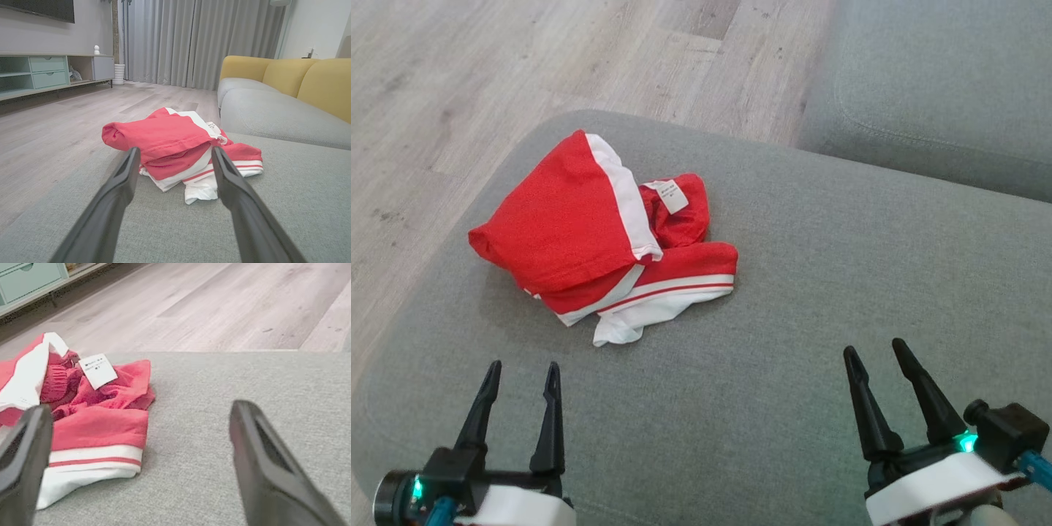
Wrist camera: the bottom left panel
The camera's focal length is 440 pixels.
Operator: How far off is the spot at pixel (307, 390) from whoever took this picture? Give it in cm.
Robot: 37.3 centimetres
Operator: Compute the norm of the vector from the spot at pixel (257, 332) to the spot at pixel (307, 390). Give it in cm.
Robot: 115.1 centimetres
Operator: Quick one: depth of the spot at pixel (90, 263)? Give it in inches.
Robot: 104.8 inches
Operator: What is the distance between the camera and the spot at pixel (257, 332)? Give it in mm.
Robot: 1494 millimetres
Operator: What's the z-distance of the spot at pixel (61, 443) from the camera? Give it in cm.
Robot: 32.8 centimetres
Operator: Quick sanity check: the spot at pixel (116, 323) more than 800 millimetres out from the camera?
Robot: yes
